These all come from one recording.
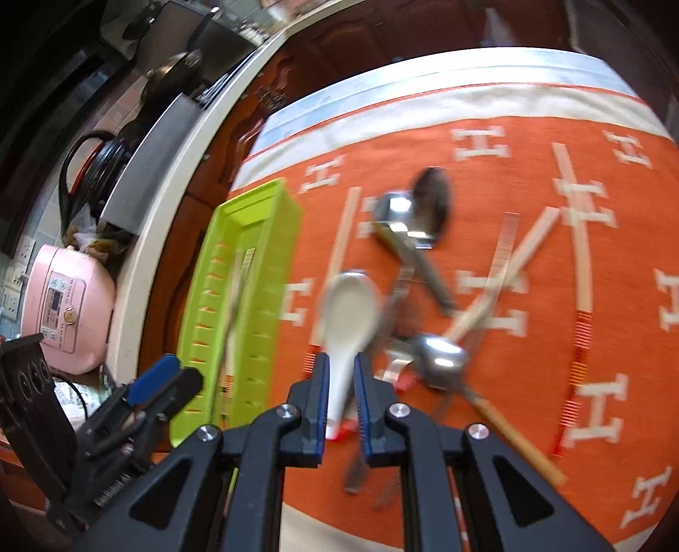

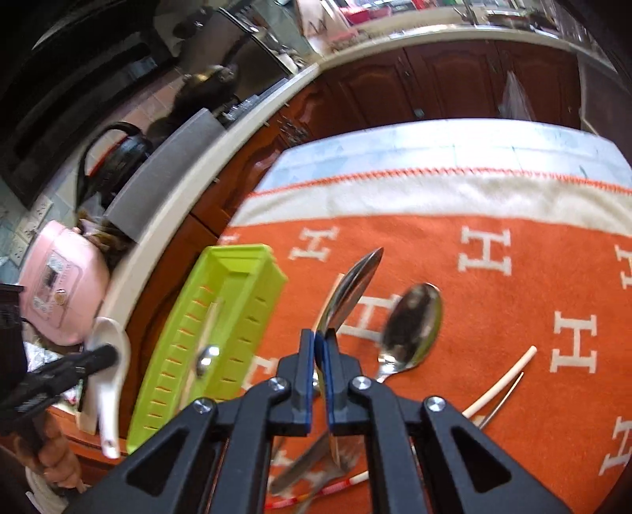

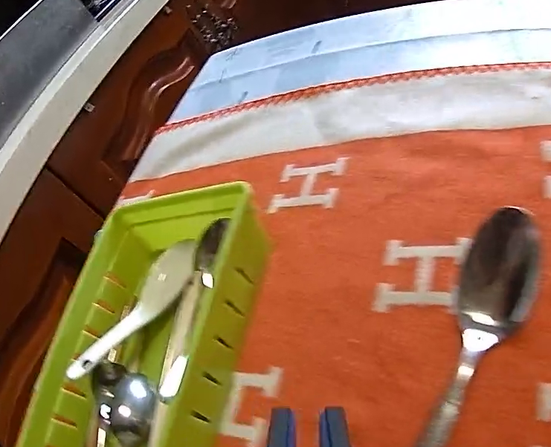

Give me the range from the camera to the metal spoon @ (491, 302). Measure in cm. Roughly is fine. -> 18 centimetres.
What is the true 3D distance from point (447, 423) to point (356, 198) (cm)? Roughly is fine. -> 15 centimetres.
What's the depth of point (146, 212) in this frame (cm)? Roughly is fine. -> 30 centimetres.
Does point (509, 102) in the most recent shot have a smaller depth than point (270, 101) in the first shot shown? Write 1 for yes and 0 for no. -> 1
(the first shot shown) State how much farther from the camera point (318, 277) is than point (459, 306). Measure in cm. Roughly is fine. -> 7 centimetres.
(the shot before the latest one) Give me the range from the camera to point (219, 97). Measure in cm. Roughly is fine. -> 59 centimetres.
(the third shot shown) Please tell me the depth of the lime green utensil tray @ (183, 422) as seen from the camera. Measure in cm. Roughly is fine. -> 19 centimetres.
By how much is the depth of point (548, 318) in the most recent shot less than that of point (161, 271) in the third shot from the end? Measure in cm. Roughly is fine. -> 19 centimetres.
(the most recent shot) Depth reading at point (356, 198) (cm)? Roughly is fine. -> 28 centimetres.
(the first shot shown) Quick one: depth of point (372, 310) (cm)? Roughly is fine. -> 18 centimetres.
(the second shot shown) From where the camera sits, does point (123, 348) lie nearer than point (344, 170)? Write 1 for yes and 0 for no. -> 1
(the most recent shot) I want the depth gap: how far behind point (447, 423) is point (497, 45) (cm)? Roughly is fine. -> 15 centimetres.
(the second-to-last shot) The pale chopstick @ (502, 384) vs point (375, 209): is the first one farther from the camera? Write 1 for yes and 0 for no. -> 0
